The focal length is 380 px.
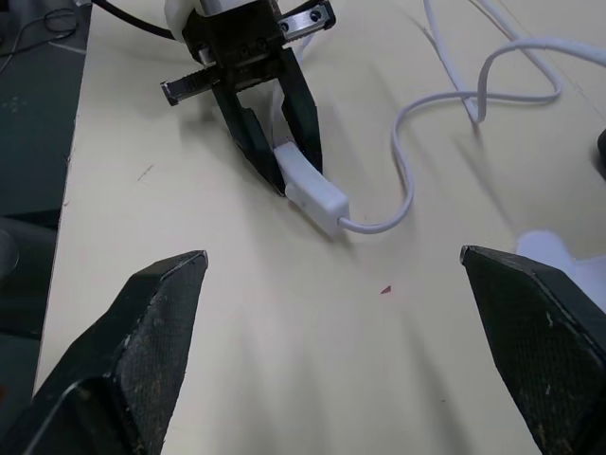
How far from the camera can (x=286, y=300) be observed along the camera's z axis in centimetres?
19.4

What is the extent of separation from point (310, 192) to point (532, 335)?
131mm

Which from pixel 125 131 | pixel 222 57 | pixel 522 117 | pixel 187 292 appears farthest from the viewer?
pixel 522 117

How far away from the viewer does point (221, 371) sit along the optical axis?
17.2 centimetres

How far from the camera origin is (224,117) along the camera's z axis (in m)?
0.22

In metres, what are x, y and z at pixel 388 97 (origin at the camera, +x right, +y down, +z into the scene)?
(0.069, -0.099, 0.283)

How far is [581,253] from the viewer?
0.23m

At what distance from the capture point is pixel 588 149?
10.87 inches

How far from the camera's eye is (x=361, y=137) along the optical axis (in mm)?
258

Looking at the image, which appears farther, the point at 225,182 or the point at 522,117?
the point at 522,117

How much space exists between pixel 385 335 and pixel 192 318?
0.409ft

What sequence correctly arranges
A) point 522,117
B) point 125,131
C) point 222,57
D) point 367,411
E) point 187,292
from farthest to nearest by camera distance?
point 522,117 → point 125,131 → point 222,57 → point 367,411 → point 187,292

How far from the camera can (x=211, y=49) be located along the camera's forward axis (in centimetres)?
20.5

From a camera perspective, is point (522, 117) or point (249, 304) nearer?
point (249, 304)

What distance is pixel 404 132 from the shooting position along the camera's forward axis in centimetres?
26.6

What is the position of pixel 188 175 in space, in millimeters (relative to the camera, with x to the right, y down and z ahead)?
(-67, -31, 228)

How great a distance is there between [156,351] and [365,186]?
0.614ft

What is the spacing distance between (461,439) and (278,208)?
0.484 ft

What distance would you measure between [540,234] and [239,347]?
0.581 ft

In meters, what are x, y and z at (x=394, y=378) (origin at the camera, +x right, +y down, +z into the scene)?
(0.046, 0.073, 0.179)

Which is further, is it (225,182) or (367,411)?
(225,182)

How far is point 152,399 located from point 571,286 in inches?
3.23

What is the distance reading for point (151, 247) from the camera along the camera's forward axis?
201 millimetres
